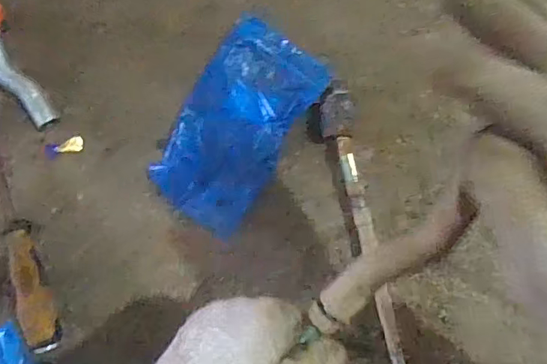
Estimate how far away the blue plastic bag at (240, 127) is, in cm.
46.4
